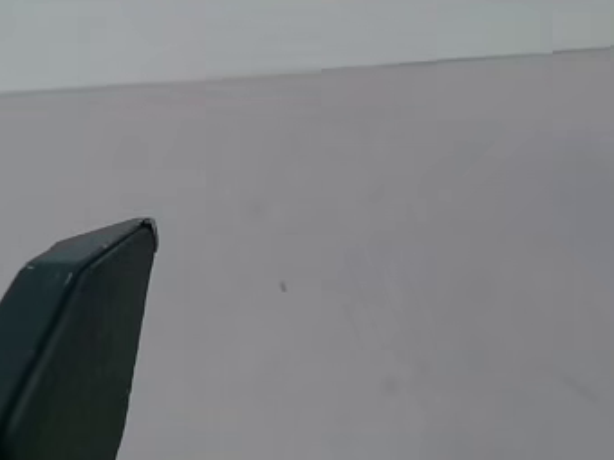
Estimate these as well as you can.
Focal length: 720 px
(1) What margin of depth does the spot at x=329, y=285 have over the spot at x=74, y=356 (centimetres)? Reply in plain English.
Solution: The spot at x=329, y=285 is 15 cm farther back.
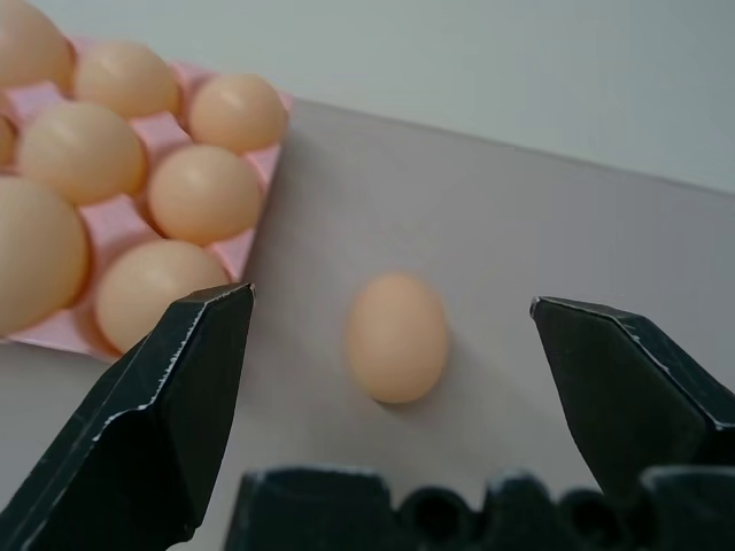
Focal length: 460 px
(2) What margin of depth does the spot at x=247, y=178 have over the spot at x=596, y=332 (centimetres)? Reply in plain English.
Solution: The spot at x=247, y=178 is 10 cm farther back.
